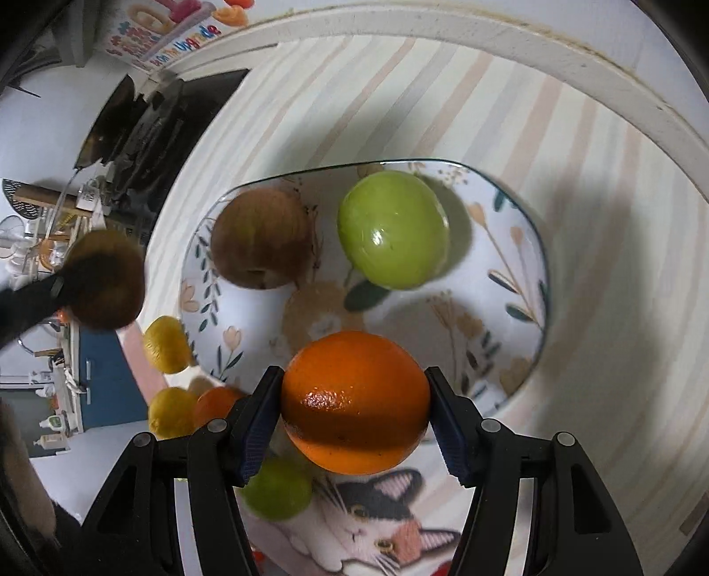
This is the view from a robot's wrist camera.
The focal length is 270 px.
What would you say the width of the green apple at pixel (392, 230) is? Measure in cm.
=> Approx. 5.2 cm.
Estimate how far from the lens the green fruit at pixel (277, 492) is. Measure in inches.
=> Approx. 6.0 in.
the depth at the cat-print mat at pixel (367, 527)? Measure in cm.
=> Approx. 16.2 cm.
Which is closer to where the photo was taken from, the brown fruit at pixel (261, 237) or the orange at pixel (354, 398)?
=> The orange.
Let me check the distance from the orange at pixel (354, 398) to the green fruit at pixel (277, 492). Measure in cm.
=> Approx. 13.0 cm.
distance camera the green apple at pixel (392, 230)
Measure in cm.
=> Approx. 11.5 cm.
